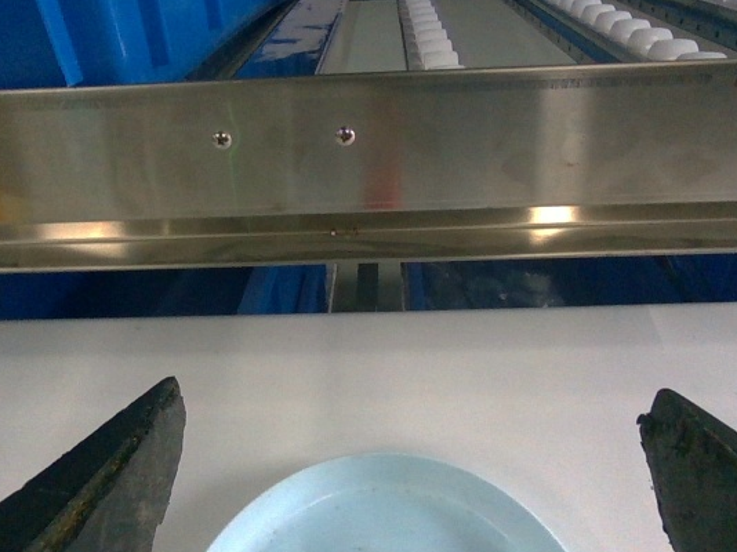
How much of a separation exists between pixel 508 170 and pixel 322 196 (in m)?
0.089

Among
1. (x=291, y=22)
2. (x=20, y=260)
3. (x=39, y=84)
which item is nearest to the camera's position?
(x=39, y=84)

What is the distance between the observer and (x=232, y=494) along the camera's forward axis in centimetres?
28.0

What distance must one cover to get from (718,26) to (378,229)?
1.443 feet

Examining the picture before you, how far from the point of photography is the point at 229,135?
0.813 feet

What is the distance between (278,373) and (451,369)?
0.106m

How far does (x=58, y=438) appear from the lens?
1.020 feet

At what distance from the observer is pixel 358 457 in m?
0.269

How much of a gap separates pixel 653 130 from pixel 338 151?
0.142m

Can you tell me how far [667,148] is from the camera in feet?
0.825

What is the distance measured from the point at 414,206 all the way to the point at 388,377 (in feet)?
0.372

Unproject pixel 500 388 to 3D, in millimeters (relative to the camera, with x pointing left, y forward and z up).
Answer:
(-77, 321, -65)

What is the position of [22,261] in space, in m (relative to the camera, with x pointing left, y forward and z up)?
(0.184, 0.291, 0.008)

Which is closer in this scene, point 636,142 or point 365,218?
point 636,142

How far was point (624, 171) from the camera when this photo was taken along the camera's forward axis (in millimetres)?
259

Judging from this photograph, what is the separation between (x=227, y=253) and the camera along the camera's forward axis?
0.291 m

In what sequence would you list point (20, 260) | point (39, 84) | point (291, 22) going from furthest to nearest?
point (291, 22)
point (20, 260)
point (39, 84)

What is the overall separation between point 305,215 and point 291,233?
12 millimetres

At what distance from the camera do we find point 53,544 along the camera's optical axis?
6.4 cm

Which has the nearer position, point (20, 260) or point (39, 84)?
point (39, 84)

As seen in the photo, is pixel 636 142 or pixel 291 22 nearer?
pixel 636 142

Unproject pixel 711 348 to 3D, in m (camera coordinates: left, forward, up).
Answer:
(-0.210, 0.337, -0.044)

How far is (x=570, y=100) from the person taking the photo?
9.38 inches
